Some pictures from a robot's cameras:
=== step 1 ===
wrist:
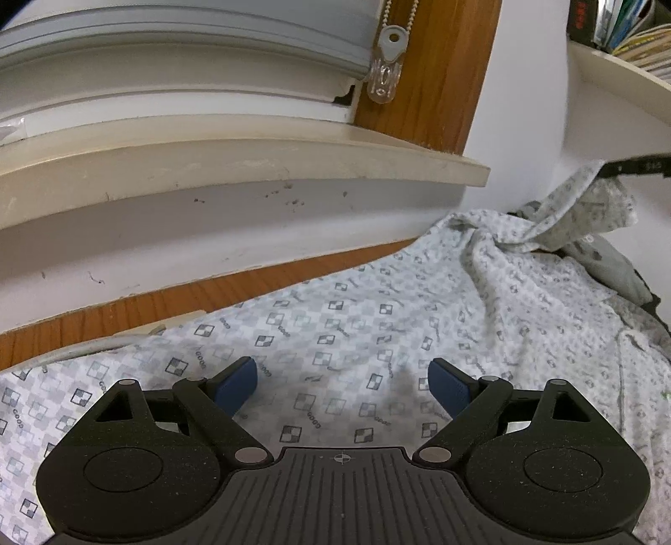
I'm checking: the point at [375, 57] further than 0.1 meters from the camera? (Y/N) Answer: Y
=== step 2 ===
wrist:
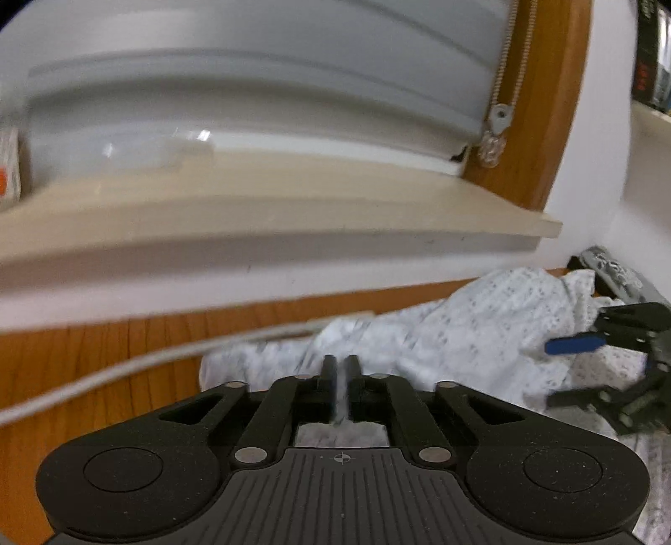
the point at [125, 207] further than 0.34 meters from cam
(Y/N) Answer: N
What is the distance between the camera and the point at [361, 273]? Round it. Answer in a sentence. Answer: The point at [361, 273] sits about 0.32 meters away.
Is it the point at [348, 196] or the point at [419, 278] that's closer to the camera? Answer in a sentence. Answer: The point at [348, 196] is closer.
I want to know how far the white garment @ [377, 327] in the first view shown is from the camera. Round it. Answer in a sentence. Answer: It's roughly 0.21 meters from the lens.
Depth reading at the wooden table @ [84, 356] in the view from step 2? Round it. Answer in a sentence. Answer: The depth is 0.18 meters.
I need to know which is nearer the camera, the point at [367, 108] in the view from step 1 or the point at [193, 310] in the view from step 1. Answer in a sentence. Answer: The point at [193, 310] in the view from step 1 is the nearer one.
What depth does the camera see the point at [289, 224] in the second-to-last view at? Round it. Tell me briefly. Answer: Roughly 0.25 meters.
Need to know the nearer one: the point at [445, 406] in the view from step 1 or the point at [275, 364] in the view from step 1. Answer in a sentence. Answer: It's the point at [445, 406] in the view from step 1.
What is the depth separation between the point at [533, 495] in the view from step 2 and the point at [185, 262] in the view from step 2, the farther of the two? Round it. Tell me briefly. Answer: Just about 0.19 meters.
